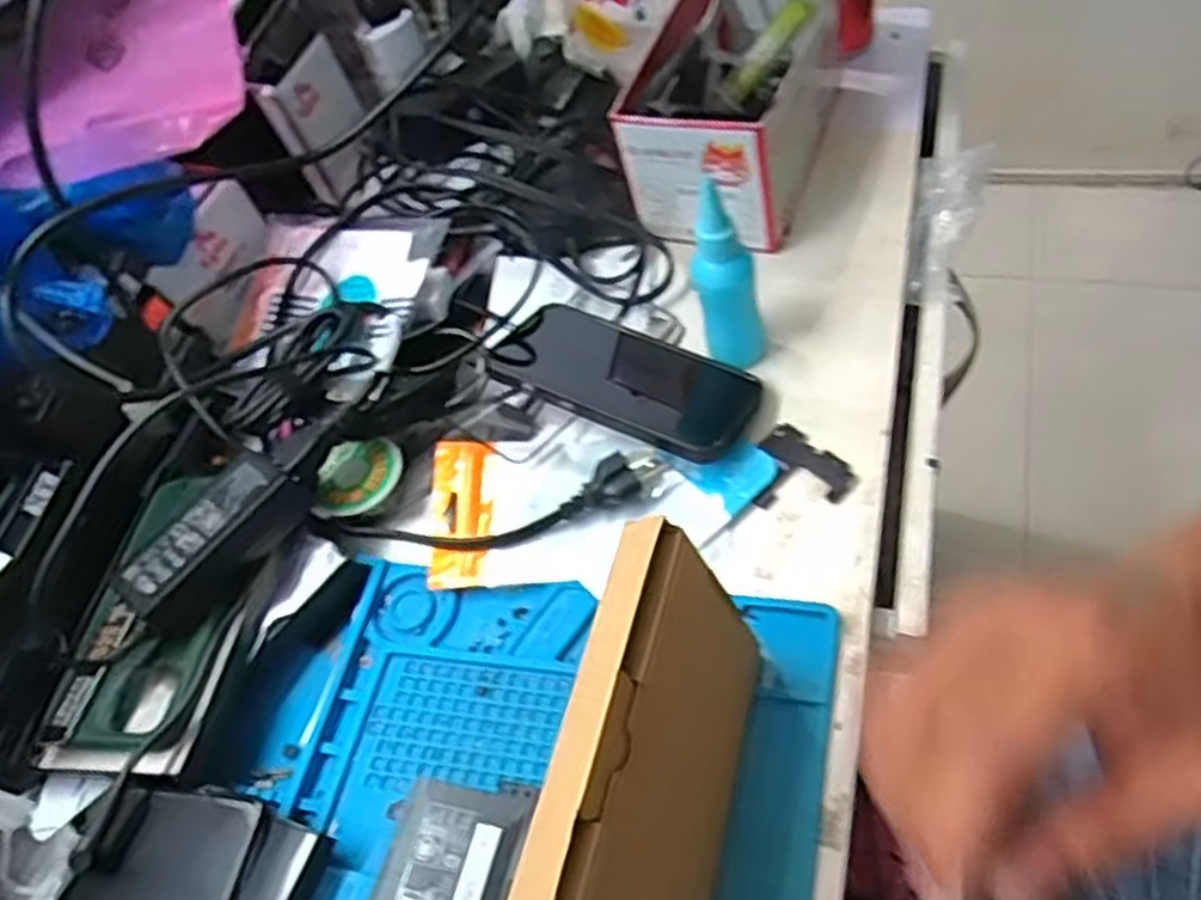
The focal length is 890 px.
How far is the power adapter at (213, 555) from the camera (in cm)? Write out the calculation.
Edges: (130, 610), (304, 463)
Actual size ≈ 11.6 cm
Apparent size = sqrt((304 - 130)^2 + (610 - 463)^2) = 228 px
Distance = focal length * actual size / apparent size = 890 * 11.6 / 228 = 45.3 cm
